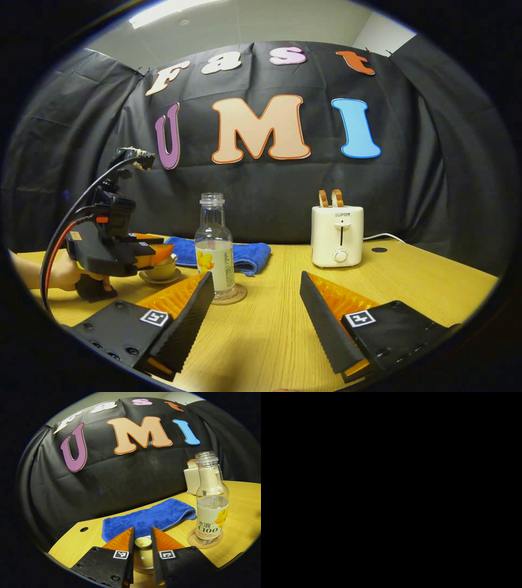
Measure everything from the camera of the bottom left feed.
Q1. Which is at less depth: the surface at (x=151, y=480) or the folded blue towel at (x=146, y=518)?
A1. The folded blue towel at (x=146, y=518).

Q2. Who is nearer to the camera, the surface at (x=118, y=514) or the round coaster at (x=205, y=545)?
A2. The round coaster at (x=205, y=545).

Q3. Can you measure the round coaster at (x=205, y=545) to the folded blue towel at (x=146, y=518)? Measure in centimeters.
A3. 19.7 cm.

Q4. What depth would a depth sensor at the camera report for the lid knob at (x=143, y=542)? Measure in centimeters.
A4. 10.0 cm.

